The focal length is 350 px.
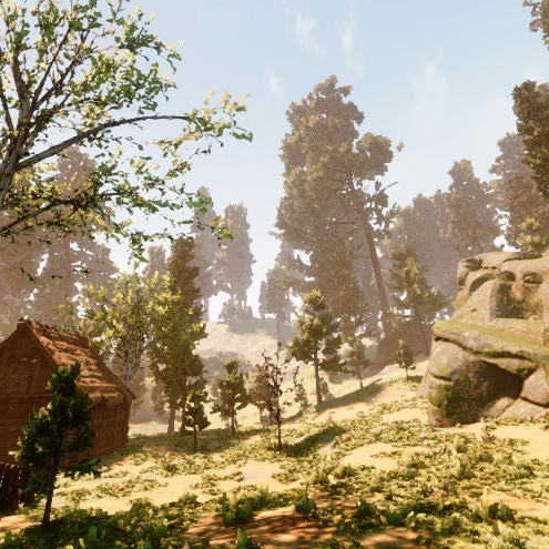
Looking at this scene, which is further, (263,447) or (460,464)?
(263,447)

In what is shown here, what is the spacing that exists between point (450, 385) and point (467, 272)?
19580 millimetres

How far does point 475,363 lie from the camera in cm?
1769

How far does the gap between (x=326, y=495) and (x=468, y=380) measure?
11.1m

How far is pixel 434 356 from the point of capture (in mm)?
19126

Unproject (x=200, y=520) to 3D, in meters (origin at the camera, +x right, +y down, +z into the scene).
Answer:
(-1.75, 5.66, 8.53)

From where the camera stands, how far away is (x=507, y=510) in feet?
22.8

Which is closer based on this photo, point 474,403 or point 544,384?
point 544,384

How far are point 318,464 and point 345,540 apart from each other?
958 centimetres

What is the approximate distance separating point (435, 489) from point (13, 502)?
485 inches

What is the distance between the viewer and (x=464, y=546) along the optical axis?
596 centimetres

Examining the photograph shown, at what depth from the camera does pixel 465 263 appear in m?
35.0

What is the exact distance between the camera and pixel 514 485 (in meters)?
8.67

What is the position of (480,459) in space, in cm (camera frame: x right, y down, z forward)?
(616, 552, 1145)

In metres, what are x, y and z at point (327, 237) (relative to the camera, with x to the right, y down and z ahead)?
(10.60, -7.71, 72.58)

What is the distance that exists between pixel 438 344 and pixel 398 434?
547 cm

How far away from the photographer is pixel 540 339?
61.5 ft

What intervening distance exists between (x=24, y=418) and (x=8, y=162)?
16449mm

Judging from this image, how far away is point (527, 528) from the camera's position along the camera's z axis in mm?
6552

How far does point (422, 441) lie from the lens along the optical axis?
14.8 meters

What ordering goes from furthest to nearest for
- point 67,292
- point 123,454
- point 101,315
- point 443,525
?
point 67,292 > point 101,315 > point 123,454 > point 443,525

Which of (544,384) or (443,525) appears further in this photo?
(544,384)

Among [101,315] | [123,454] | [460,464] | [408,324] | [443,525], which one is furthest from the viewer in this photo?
[408,324]
